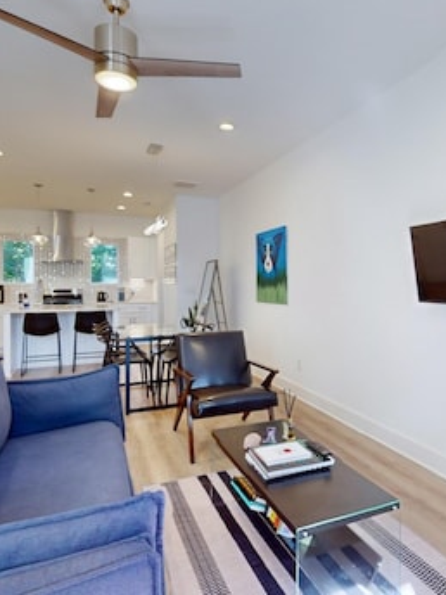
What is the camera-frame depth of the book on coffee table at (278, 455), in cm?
206.8
